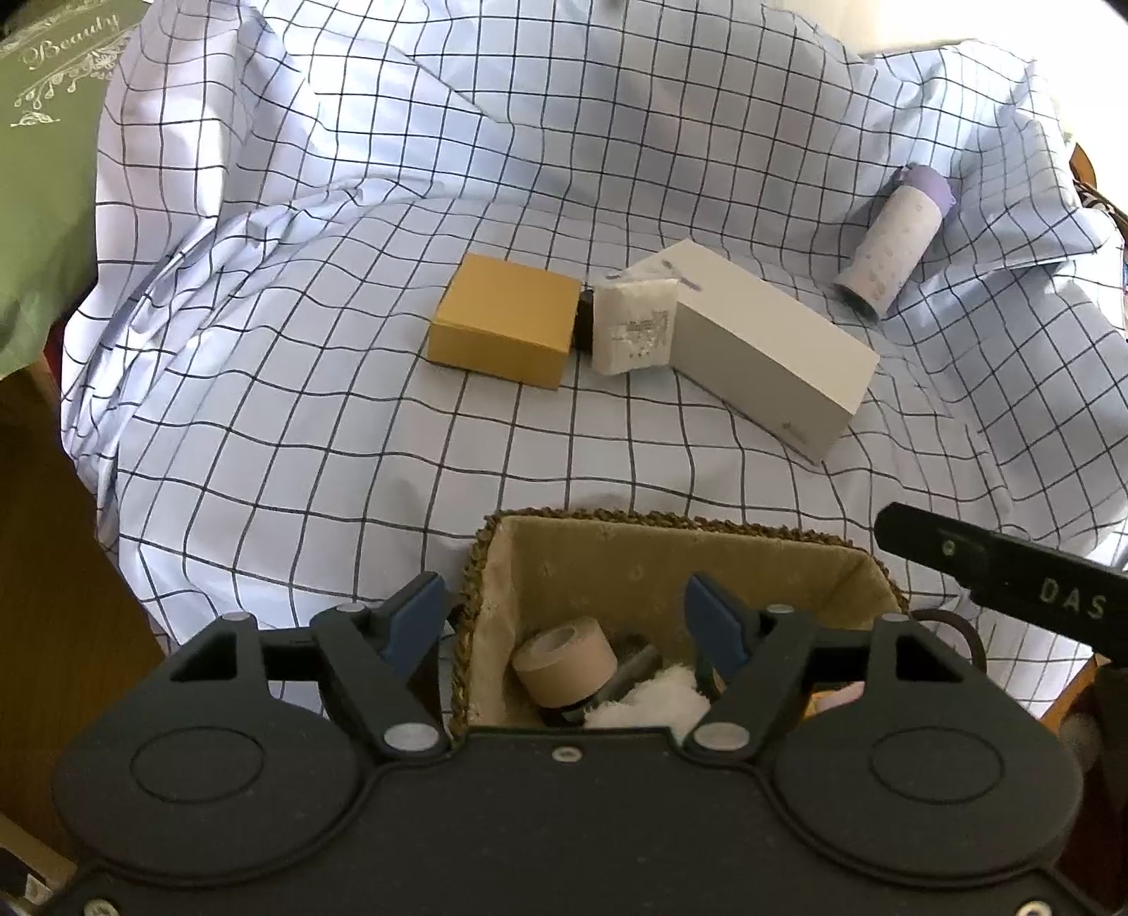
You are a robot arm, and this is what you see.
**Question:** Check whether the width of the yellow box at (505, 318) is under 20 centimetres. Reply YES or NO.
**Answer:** YES.

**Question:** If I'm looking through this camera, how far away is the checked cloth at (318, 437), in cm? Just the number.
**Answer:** 27.4

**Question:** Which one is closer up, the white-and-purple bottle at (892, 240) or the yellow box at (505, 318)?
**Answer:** yellow box

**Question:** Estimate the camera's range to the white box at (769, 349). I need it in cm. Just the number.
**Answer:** 30.5

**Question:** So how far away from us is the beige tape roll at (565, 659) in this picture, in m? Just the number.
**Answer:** 0.230

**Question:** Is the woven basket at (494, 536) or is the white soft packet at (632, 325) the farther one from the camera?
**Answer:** white soft packet

